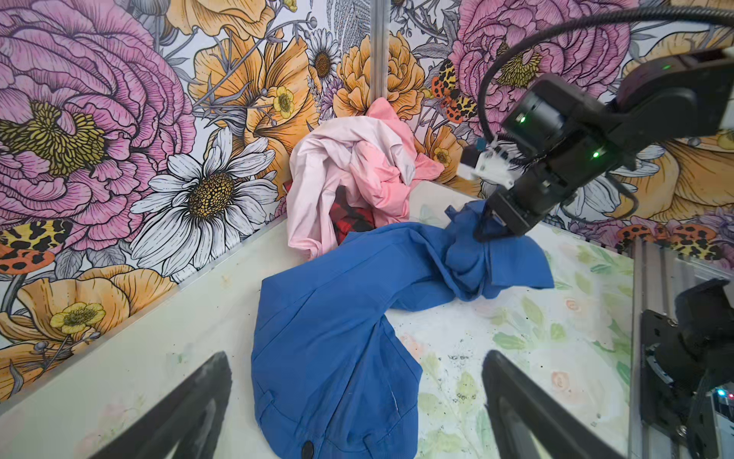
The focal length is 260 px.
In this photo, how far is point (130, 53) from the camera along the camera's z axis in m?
0.380

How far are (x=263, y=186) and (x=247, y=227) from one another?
0.335ft

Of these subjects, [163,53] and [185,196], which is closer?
[163,53]

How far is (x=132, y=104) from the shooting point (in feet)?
1.319

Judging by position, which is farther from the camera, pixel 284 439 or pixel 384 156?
pixel 384 156

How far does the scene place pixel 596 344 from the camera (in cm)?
42.5

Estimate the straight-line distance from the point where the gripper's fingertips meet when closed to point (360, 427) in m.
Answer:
0.335

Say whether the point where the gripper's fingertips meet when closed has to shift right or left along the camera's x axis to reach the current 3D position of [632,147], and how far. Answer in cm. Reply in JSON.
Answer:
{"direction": "right", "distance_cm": 27.4}

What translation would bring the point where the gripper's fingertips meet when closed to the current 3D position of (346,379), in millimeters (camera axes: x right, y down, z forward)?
(-17, 162, 277)

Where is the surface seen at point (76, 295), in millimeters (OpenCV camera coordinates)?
(-472, 117, 431)

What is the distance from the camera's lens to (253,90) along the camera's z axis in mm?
537

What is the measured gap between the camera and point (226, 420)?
0.365 m

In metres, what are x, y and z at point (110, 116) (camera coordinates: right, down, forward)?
(-0.372, -0.148, 0.387)

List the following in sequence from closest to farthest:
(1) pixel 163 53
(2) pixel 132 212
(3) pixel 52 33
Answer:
(3) pixel 52 33 → (1) pixel 163 53 → (2) pixel 132 212

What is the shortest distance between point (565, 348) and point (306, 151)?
574mm

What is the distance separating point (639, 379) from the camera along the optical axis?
1.271 ft

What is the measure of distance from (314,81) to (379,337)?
570 mm

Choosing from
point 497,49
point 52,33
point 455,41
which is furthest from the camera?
point 455,41

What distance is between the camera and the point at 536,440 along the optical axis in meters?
0.077

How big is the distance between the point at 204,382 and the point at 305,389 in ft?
1.078

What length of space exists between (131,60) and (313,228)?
371 mm

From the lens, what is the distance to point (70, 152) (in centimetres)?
36.8

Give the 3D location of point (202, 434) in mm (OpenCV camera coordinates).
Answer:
(-48, 62, 80)

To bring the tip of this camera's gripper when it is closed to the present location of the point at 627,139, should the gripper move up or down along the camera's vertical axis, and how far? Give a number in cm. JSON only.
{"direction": "up", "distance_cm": 12.6}

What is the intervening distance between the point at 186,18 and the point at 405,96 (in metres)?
0.568

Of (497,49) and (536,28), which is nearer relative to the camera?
(536,28)

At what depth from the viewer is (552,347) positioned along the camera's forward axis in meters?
0.423
